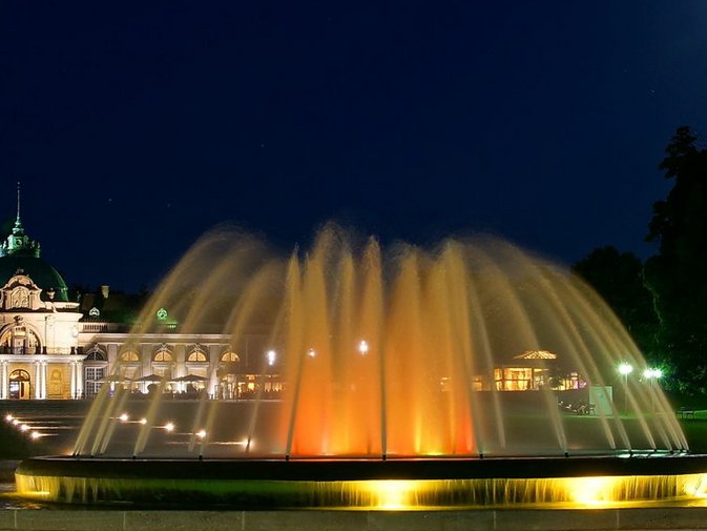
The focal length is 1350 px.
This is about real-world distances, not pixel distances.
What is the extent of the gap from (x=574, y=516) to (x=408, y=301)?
25.2 feet

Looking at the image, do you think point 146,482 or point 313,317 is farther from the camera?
point 313,317

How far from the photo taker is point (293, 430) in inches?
942

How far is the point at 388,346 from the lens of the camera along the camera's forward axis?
24.2 meters

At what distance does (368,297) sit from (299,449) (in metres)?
3.11

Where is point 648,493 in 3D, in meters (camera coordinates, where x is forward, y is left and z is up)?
(20.62, -4.47, -3.46)

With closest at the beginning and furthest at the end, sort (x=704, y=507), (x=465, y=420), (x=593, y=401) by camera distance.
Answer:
(x=704, y=507) → (x=465, y=420) → (x=593, y=401)

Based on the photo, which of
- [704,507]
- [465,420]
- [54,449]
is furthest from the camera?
[54,449]

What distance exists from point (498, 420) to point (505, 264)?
11.3 ft

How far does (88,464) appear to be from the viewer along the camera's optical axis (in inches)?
814

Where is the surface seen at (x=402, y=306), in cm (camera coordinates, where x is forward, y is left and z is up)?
(2458, -89, -75)

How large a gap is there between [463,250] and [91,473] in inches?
337

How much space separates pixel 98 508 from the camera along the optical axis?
19.4m

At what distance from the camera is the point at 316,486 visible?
1910 cm

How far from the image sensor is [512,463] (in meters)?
19.9

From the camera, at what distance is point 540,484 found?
19.6 metres

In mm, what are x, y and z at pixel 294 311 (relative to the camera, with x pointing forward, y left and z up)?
(24448, 1068, -842)

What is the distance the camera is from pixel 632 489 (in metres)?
20.4

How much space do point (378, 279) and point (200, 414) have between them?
42030 millimetres

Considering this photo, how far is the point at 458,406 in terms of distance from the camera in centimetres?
2405

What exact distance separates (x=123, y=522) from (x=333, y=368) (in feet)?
24.1

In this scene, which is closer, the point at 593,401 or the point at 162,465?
the point at 162,465

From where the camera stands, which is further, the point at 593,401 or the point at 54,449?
the point at 593,401
